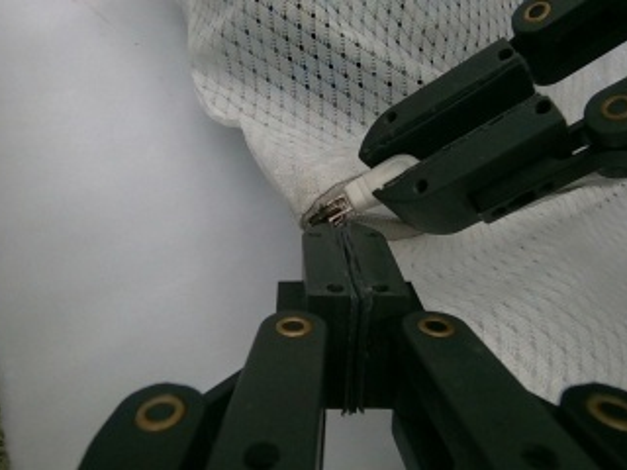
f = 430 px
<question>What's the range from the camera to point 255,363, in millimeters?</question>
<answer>From where the picture was taken, point 255,363 is about 63 mm away.</answer>
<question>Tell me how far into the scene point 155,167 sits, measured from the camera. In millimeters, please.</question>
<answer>The depth of point 155,167 is 197 mm.</answer>
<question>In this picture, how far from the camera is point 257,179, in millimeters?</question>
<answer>The picture puts point 257,179 at a depth of 199 mm.</answer>
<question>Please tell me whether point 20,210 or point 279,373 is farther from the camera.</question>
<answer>Comparing point 20,210 with point 279,373, the object at greater depth is point 20,210.</answer>
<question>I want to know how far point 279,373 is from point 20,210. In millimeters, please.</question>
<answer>The distance separating point 279,373 and point 20,210 is roughly 165 mm.</answer>
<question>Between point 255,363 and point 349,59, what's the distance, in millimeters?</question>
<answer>The 3D distance between point 255,363 and point 349,59 comes to 147 mm.</answer>
